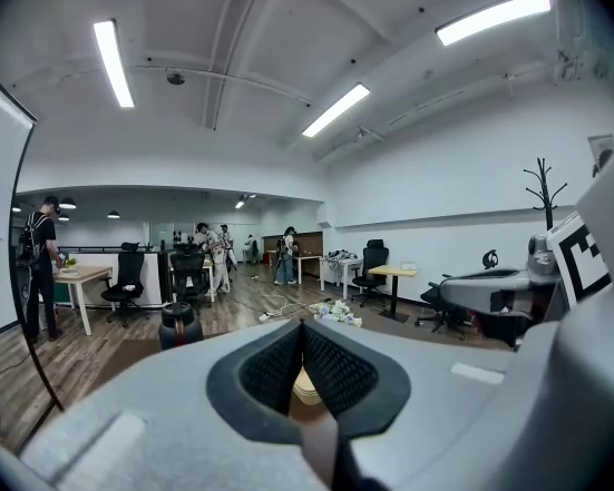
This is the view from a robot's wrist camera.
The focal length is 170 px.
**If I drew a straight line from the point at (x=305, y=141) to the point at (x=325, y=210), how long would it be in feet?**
5.5

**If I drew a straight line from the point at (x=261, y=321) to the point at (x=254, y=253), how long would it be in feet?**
13.3

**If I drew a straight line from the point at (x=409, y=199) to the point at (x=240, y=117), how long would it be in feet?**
11.0

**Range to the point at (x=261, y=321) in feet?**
7.5

